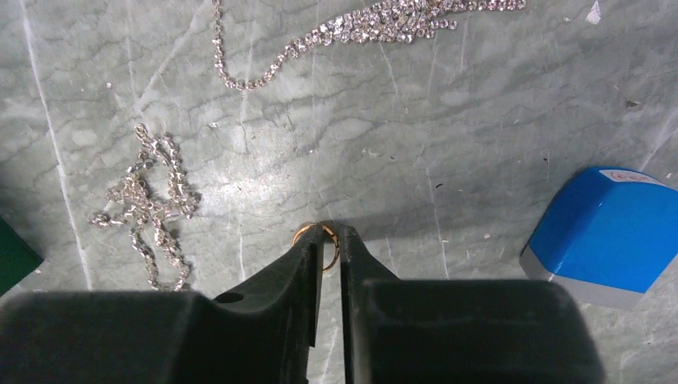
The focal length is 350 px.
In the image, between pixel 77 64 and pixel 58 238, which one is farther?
pixel 58 238

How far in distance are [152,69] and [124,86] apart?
0.044ft

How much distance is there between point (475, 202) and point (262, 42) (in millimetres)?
102

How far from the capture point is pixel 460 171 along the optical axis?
0.450 ft

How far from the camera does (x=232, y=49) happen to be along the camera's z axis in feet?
0.39

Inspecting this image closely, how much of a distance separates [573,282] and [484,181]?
0.171 ft

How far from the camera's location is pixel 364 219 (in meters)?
0.15

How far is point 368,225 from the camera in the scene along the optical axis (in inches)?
5.91

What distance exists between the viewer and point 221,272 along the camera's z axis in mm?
165

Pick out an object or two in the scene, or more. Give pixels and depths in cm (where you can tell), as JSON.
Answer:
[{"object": "tabletop", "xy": [480, 120], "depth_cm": 12.8}, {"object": "gold ring", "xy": [336, 241]}, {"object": "bunched chain", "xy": [152, 199]}, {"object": "long chain", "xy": [360, 24]}, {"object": "blue block", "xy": [612, 227], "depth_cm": 12.3}]

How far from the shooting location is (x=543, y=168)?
0.14 metres

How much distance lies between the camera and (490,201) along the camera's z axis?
143mm

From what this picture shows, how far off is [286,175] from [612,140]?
12.6 centimetres

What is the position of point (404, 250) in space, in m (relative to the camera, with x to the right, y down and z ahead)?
(0.027, 0.027, 0.156)

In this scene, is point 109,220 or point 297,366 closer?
point 297,366

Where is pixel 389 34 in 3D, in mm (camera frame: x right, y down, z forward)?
(15, -52, 115)

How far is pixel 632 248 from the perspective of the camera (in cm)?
12.6

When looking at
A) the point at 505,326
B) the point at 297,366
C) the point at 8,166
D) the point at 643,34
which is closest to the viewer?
the point at 505,326
